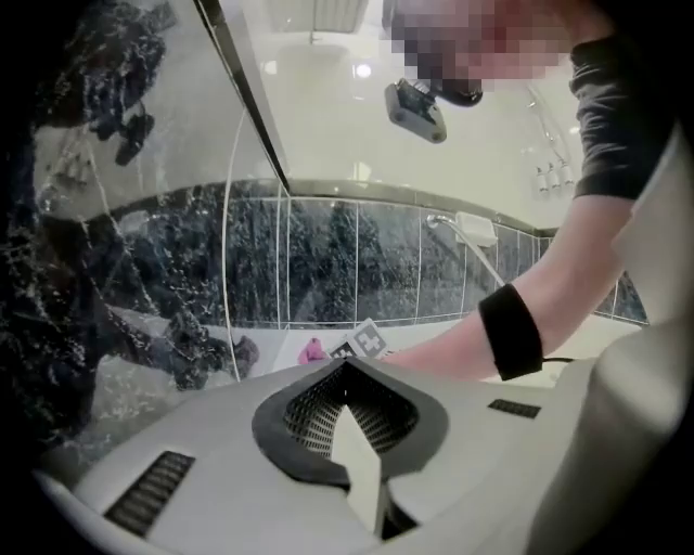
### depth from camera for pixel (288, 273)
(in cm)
49.1 centimetres

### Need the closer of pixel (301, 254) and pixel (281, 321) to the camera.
pixel (281, 321)

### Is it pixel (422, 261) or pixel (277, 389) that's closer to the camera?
pixel (277, 389)

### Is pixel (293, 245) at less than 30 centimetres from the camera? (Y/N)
N

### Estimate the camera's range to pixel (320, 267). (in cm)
50.2 centimetres

